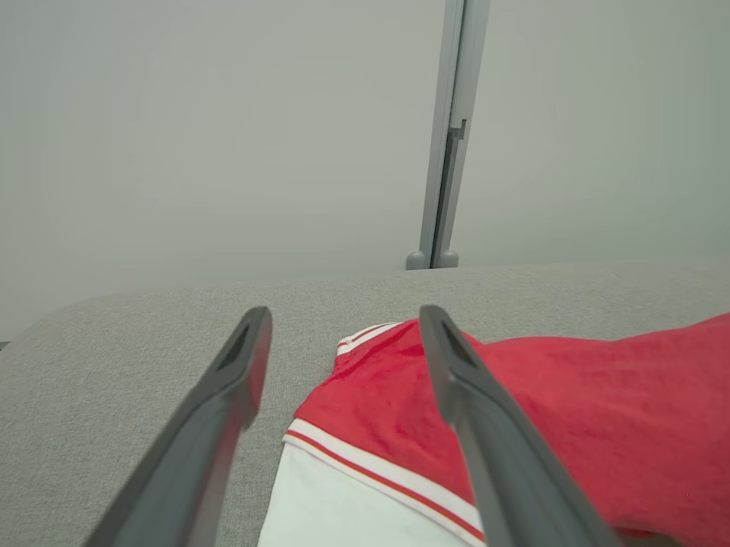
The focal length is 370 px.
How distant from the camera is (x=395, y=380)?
273 mm

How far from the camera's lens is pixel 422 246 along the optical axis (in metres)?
0.825

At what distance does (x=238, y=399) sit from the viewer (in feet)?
0.245

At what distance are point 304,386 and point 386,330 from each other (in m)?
0.081

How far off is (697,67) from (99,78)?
108.2 cm

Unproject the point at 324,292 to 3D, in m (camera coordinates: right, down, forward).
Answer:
(-0.047, 0.022, 0.430)

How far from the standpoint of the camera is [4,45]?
0.543 m

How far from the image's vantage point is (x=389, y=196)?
75.8 cm

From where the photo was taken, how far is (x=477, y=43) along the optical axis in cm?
65.1

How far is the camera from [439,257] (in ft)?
2.786

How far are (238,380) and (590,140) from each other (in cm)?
88.1

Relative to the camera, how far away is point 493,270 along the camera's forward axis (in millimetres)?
488

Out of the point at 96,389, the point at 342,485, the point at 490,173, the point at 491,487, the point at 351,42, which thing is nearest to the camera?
the point at 491,487

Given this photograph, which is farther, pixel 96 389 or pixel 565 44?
pixel 565 44

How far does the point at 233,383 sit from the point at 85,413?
0.278 meters

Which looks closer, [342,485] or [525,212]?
[342,485]

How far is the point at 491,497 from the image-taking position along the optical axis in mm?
62

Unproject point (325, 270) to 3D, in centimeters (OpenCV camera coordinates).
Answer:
(-8.3, -0.8, 79.7)

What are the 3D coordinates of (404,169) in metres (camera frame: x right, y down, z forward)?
(0.079, -0.203, 0.737)

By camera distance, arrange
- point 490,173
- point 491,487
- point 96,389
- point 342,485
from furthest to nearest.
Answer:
point 490,173, point 96,389, point 342,485, point 491,487

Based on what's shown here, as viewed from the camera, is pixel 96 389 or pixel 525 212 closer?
pixel 96 389

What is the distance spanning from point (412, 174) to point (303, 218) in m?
0.234

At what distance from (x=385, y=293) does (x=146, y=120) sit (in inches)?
20.88
